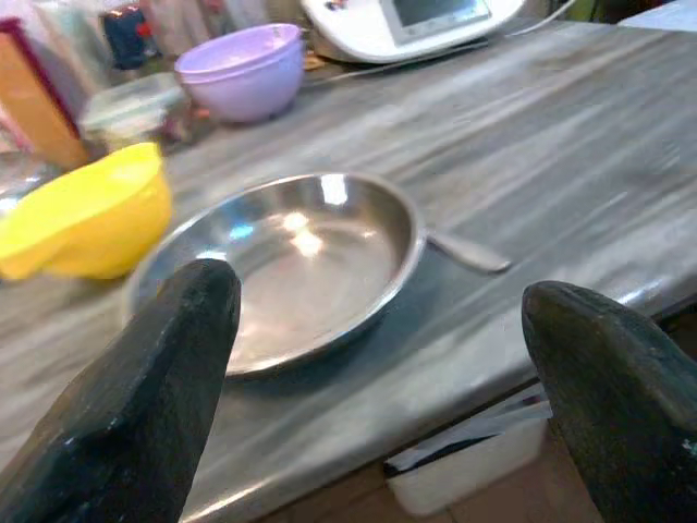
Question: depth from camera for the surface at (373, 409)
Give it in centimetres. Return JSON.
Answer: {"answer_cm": 18.5}

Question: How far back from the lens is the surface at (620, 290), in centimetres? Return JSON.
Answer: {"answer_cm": 20.4}

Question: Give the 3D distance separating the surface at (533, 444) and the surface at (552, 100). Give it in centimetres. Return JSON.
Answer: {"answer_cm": 67.1}

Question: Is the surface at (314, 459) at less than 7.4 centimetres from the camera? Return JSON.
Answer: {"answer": false}

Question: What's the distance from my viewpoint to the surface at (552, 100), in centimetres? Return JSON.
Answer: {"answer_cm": 38.1}

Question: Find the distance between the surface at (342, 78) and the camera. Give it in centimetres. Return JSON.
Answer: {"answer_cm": 56.7}

